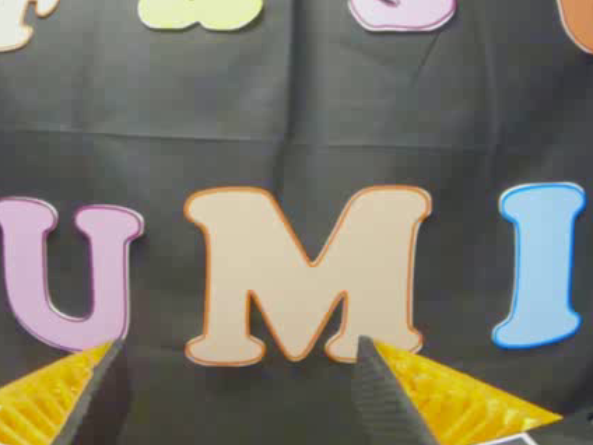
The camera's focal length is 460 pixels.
depth to the surface at (442, 80):
675 millimetres
distance the surface at (224, 51) to the surface at (94, 41):
241 millimetres
the surface at (155, 115) camera depth:
678 millimetres
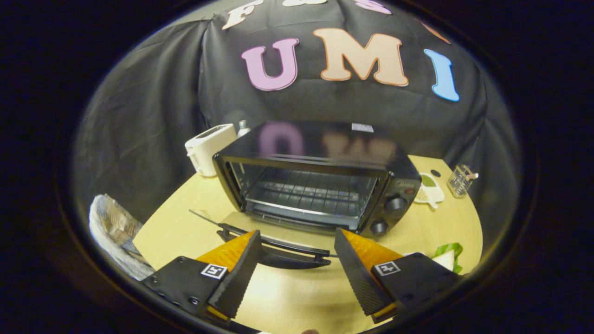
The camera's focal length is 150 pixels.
depth to the white toaster seen at (208, 149):
463 millimetres
distance the leaf-patterned dish seen at (429, 188) to the yellow table seen at (186, 213):
800 millimetres
the leaf-patterned dish seen at (429, 188) camera depth:
354 millimetres
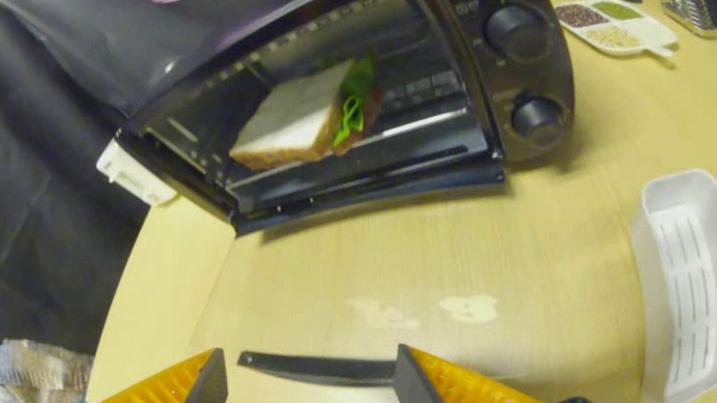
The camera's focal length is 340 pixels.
depth to the sandwich seen at (309, 113):
248 millimetres
distance the dark flat strip seen at (315, 368) to the sandwich seen at (309, 113):
246 millimetres
the dark flat strip seen at (315, 368) camera depth:
265 millimetres
